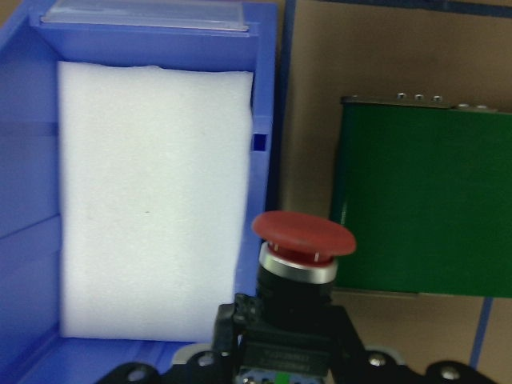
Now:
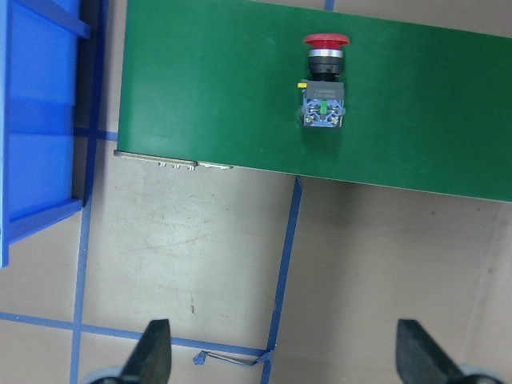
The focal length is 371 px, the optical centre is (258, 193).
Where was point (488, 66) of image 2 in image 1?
out of view
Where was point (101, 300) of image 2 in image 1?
out of view
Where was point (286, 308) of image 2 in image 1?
out of view
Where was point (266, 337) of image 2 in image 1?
out of view
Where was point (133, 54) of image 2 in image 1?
[351, 180]
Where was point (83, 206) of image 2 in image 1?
hidden
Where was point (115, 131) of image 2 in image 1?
hidden
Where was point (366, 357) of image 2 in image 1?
out of view
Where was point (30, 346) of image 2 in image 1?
out of view
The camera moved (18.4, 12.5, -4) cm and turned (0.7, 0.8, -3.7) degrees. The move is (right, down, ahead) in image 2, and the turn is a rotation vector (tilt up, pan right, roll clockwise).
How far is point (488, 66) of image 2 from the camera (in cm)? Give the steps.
Same point in image 1: out of view, so can't triangulate
Depth ≈ 34.3 cm
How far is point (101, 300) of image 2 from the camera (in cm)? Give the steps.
Same point in image 1: out of view, so can't triangulate
Depth ≈ 44.9 cm
